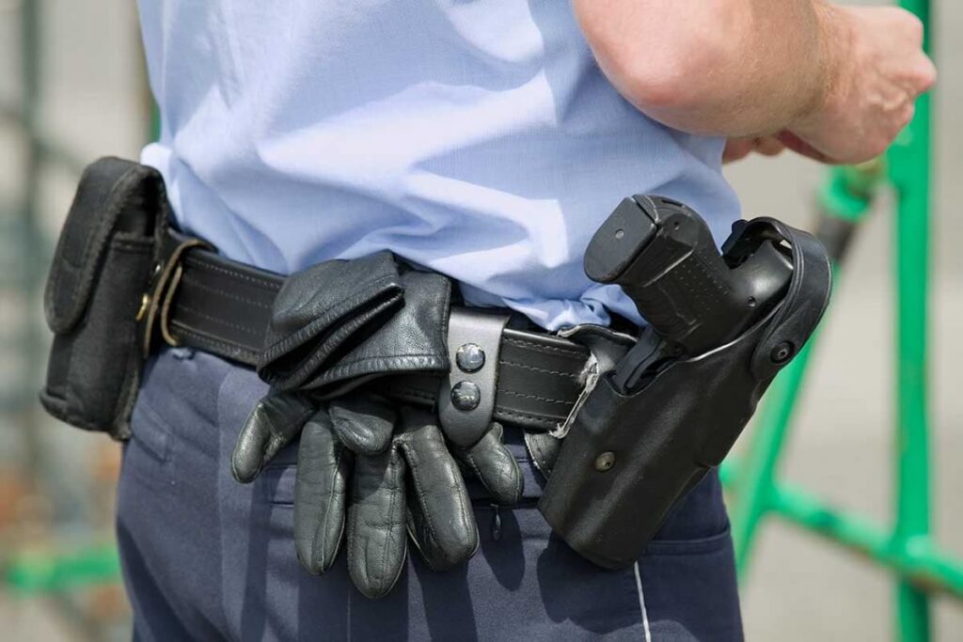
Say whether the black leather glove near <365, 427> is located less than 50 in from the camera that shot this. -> yes
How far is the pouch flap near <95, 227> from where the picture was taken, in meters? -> I'd say 1.134 m.
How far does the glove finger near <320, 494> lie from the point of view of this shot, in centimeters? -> It's about 99.3 cm away.
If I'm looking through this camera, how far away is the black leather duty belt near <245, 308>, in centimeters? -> Its depth is about 107.0 cm.
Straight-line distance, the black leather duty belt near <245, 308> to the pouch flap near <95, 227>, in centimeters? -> Estimated: 12.5 cm.
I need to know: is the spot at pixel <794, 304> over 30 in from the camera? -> yes
